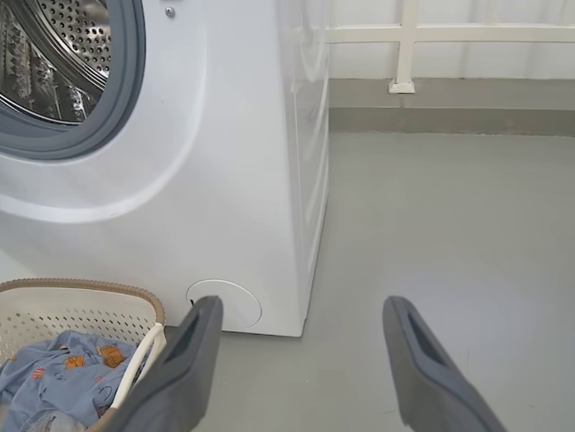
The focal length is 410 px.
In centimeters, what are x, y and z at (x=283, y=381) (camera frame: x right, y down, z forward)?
(-0.6, 21.6, 52.6)

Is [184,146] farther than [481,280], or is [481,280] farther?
[481,280]

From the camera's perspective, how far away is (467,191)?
33.99 inches

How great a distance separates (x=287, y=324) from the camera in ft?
1.775

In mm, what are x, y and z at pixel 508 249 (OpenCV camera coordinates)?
(380, 58, 704)

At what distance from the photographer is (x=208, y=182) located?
0.428m

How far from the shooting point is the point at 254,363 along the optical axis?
1.811ft

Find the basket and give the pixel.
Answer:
(7, 359)

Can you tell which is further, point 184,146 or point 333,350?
point 333,350

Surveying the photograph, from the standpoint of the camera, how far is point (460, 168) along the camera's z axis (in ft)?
3.092

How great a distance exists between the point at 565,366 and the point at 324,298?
332 millimetres

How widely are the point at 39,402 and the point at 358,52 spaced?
1.082 meters

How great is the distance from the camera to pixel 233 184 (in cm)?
42.3

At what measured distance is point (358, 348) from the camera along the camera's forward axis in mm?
560

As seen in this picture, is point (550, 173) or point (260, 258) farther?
point (550, 173)

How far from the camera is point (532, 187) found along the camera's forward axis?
0.860 m

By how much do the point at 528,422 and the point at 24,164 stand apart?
65.5 cm

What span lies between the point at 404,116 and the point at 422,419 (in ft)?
3.574
